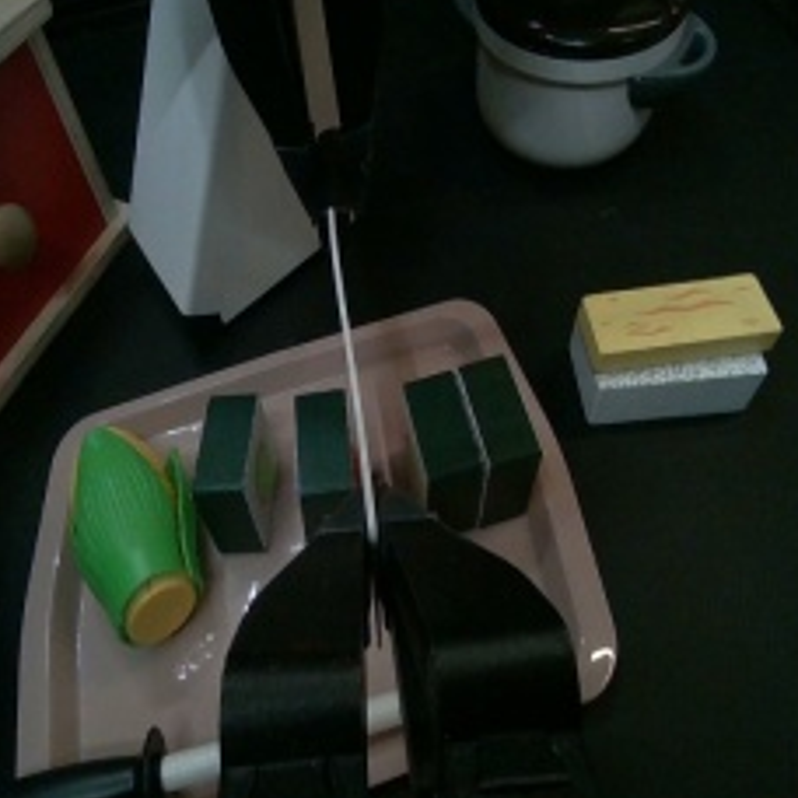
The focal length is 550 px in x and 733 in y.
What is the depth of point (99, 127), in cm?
41.5
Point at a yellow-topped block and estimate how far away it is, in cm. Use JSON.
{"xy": [712, 316], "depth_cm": 22.7}
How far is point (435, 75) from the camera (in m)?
0.398
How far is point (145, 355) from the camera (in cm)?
29.9
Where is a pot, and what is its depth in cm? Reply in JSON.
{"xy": [572, 71], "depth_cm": 28.6}
